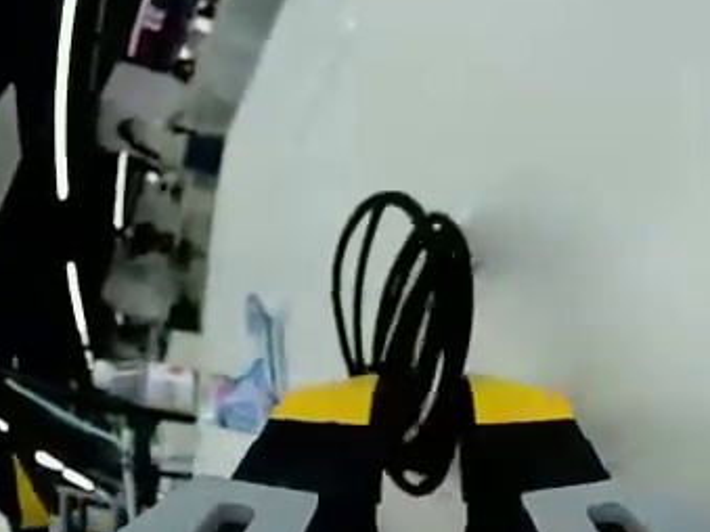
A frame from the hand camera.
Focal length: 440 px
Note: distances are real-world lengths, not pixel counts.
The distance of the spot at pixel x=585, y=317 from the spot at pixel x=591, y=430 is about 41 mm.
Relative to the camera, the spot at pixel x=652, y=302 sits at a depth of 117 mm.
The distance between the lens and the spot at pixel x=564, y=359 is 147 mm.
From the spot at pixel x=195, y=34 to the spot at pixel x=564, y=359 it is 3931 mm.
